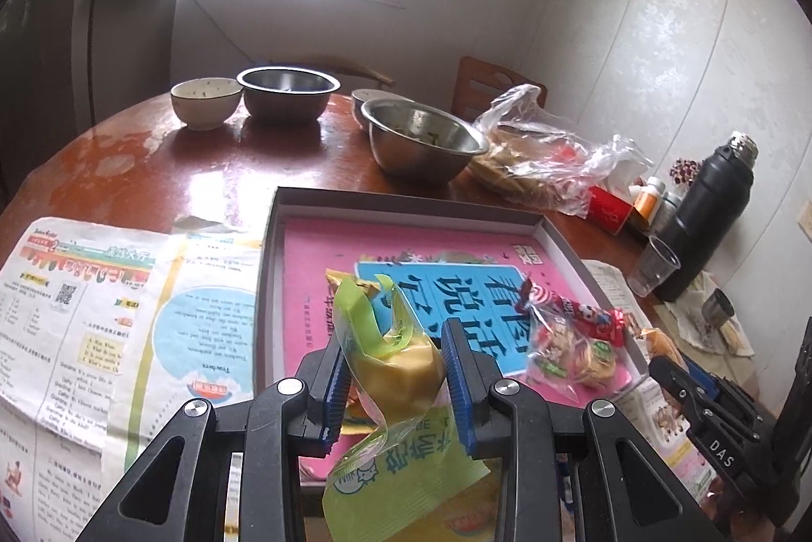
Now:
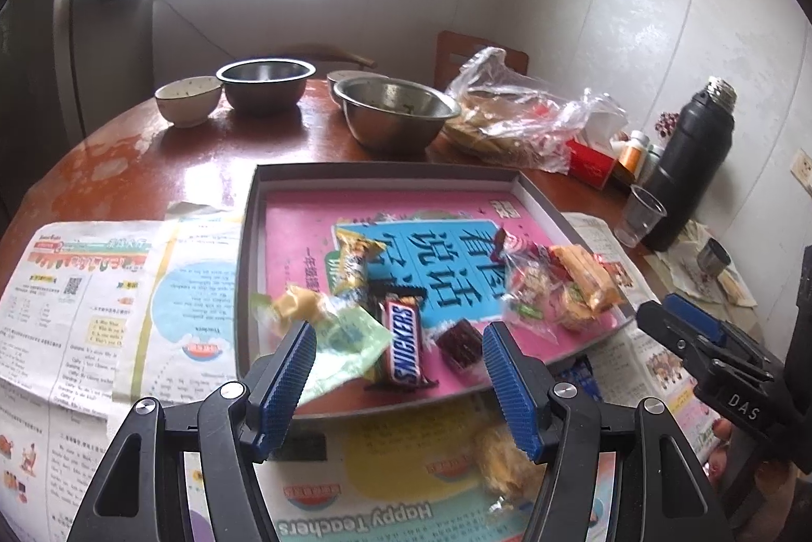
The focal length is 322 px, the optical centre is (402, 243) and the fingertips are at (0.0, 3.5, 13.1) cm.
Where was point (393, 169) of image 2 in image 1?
[420, 205]
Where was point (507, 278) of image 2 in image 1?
[532, 332]
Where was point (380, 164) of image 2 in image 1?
[407, 199]
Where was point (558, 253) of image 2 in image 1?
[583, 308]
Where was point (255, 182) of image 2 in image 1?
[275, 205]
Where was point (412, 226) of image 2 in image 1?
[438, 268]
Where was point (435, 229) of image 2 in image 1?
[460, 274]
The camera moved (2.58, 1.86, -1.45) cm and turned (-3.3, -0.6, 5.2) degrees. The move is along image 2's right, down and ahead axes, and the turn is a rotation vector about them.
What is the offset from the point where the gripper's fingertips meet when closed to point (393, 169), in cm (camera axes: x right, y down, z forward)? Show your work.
In image 1: (420, 205)
Lens distortion: small
Without the rotation = (420, 205) rotated by (3.3, 0.6, -5.2) degrees = (419, 184)
Disparity in x = 419 - 393 = 26 px
Pixels from centre = 419 - 402 = 17 px
Depth = (focal length · move right - pixels from centre · move ahead) / disparity = (322 · 2.58 - 17 · (-1.45)) / 26 = (830.76 - (-24.65)) / 26 = 855.41 / 26 = 32.9 cm
Right of the camera = (x - centre x) · depth / focal length = (393 - 402) · 32.9 / 322 = -0.9 cm
Down from the camera = (y - centre y) · depth / focal length = (169 - 243) · 32.9 / 322 = -7.6 cm
Offset = (right, down, depth) - fingertips = (-0.9, -7.6, 32.9) - (0.0, 3.5, 13.1) = (-0.9, -11.1, 19.8) cm
Between the fingers? no
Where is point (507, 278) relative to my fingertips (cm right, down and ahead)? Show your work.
In image 1: (532, 332)
Lens distortion: too large to triangulate
Depth ≈ 24.3 cm
Right of the camera ≈ 8.3 cm
Down from the camera ≈ 2.8 cm
Offset = (right, down, depth) - fingertips = (8.3, 2.8, 24.3) - (0.0, 3.5, 13.1) = (8.3, -0.7, 11.2) cm
Between the fingers? no
